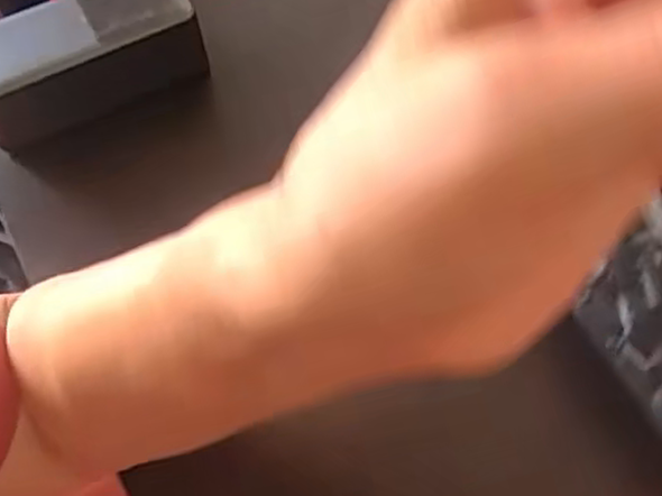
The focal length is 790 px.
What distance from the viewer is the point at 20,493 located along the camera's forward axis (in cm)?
31.3

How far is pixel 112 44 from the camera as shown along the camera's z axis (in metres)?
0.424

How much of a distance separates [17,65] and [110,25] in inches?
2.16

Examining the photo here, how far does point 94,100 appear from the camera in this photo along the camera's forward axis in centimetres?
44.3

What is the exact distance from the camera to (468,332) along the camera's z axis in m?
0.141

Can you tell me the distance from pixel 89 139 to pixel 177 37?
0.290 feet

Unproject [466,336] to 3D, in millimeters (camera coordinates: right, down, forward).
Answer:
(24, 15, 142)

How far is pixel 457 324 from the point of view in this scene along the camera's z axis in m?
0.135

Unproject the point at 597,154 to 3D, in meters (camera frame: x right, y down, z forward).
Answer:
(0.034, -0.012, 0.100)

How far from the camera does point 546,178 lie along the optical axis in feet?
0.330

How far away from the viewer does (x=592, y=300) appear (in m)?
0.344

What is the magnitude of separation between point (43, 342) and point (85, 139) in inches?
8.68

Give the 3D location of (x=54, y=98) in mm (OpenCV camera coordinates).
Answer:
(-153, -84, 430)

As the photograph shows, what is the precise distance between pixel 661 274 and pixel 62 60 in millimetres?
316

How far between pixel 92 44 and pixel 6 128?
0.221 ft

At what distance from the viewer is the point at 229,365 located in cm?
19.2

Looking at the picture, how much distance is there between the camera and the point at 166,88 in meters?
0.452
